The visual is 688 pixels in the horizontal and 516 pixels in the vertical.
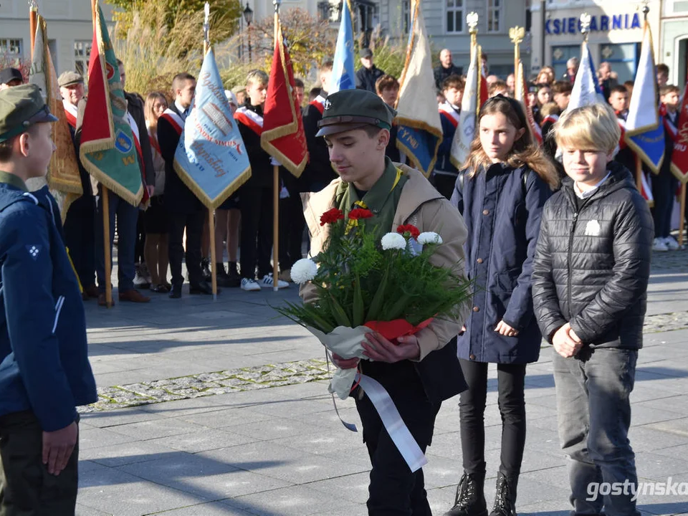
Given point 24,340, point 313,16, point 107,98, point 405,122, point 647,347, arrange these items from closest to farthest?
point 24,340 → point 647,347 → point 107,98 → point 405,122 → point 313,16

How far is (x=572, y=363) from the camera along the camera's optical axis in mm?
4753

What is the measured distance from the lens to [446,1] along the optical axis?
54463 mm

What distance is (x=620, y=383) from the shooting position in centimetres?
450

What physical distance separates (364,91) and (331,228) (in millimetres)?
640

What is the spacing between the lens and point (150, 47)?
18.9 meters

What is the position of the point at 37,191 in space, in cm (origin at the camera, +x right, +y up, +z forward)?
(-102, 22, 351)

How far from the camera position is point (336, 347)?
3.74 m

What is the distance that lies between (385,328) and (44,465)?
4.05ft

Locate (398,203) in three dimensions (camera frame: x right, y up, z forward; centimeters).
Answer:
(21, 21, 406)

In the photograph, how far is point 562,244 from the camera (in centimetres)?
471

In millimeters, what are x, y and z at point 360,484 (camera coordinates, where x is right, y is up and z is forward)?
(86, -1159, 5375)

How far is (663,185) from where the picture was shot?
51.2ft

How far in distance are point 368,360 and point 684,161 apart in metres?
12.8

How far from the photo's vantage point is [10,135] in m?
3.47

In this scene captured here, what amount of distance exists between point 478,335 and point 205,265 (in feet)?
26.9

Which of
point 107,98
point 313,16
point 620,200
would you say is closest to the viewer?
point 620,200

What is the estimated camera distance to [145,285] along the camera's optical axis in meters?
12.5

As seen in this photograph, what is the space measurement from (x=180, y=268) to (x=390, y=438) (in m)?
8.01

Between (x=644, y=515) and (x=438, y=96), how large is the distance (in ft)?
36.6

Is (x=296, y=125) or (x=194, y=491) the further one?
(x=296, y=125)

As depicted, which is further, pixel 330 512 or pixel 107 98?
pixel 107 98
